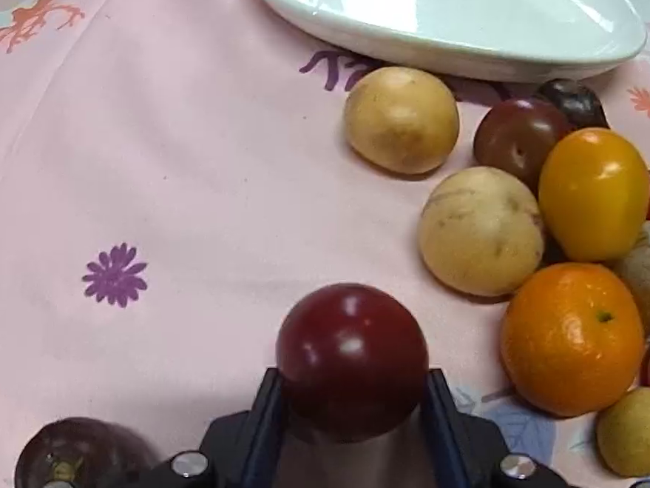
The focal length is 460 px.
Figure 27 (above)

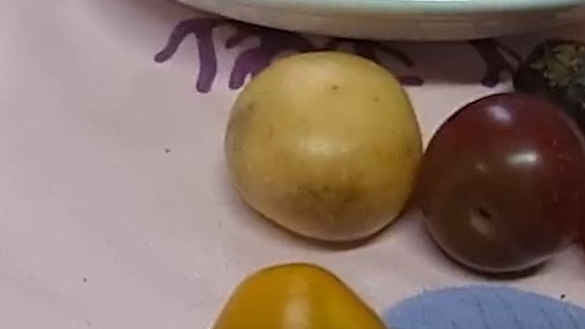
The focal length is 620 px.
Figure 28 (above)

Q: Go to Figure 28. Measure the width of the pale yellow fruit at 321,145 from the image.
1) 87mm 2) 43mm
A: 2
